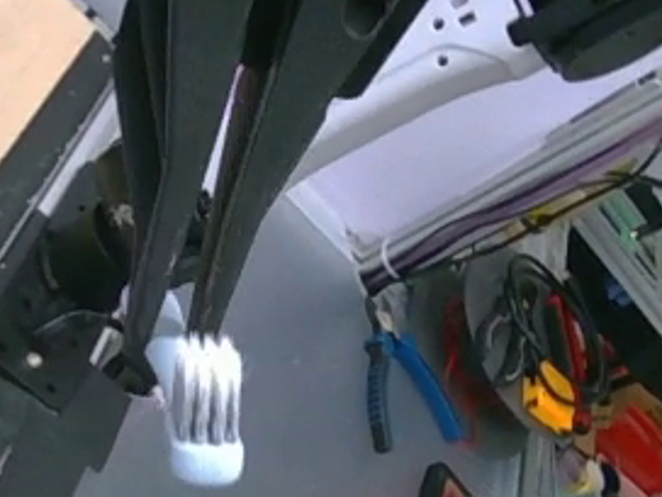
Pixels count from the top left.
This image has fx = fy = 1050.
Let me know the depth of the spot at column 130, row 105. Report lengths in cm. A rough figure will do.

23 cm.

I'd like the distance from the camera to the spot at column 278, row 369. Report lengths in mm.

825 mm.

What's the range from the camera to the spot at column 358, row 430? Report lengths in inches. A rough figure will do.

34 in.

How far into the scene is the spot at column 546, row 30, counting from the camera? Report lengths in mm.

530 mm.

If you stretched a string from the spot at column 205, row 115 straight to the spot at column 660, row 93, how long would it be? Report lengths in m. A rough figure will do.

0.70 m.

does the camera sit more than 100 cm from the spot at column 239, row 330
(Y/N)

N.

